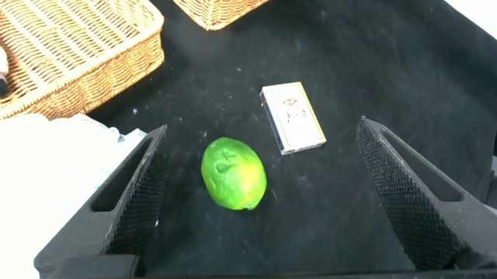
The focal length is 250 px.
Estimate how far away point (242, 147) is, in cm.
26.6
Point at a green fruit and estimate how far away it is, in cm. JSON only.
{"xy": [234, 174], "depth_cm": 24.5}
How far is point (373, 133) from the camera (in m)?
0.10
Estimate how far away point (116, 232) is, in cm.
7.0
